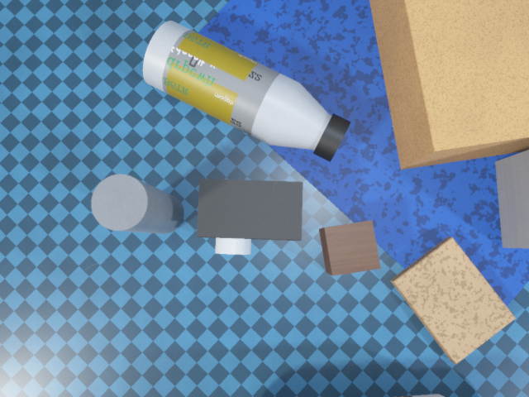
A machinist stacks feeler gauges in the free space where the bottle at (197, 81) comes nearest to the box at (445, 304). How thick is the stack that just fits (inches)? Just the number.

3.6

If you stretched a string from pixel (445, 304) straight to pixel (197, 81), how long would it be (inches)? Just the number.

8.7

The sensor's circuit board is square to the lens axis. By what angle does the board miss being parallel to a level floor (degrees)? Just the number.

6

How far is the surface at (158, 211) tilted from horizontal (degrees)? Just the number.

90

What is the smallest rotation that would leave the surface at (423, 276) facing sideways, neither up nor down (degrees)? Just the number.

90

